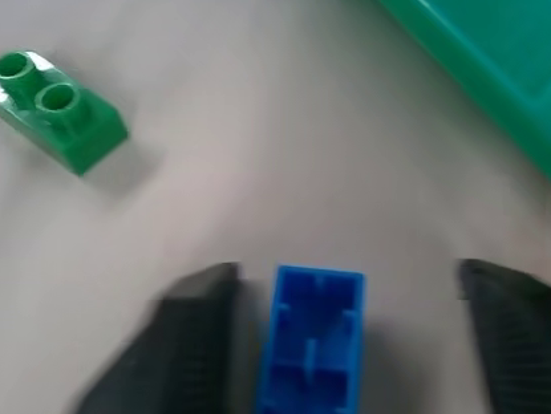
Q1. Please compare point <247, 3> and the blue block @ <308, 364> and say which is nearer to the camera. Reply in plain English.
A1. The blue block @ <308, 364> is nearer.

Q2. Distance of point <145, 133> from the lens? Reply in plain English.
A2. Point <145, 133> sits about 5.0 inches away.

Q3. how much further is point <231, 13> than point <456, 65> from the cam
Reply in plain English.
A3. Point <231, 13> is farther by 1.7 inches.

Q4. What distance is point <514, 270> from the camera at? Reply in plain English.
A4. It's 3.5 inches away.

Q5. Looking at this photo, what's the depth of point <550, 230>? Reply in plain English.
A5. I'd say 4.0 inches.

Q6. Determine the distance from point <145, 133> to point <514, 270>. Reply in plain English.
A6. About 3.4 inches.

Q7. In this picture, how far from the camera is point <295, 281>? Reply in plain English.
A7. Maybe 3.7 inches.

